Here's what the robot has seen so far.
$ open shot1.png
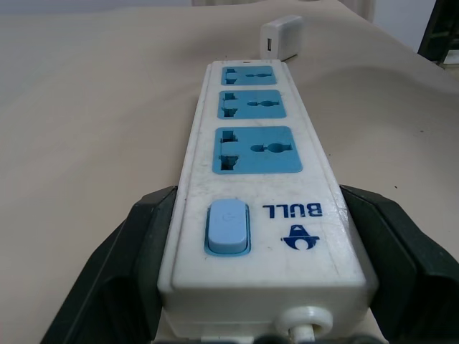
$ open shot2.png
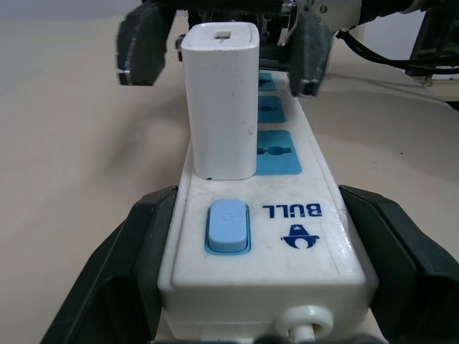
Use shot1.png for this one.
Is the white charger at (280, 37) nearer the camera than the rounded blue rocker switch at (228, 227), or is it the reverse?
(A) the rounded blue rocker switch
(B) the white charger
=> A
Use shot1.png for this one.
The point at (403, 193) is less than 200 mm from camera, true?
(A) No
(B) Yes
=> B
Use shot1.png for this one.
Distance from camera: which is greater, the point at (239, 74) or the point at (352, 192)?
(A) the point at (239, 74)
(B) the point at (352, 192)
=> A
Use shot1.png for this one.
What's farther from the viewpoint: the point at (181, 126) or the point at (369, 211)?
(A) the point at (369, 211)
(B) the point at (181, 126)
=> B
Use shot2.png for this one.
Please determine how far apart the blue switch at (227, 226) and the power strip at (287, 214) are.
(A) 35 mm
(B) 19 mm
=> B
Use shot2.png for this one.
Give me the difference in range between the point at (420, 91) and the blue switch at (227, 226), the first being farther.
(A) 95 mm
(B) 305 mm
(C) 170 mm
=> C
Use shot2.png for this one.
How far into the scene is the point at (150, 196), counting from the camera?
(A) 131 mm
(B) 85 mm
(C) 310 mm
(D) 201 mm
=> B
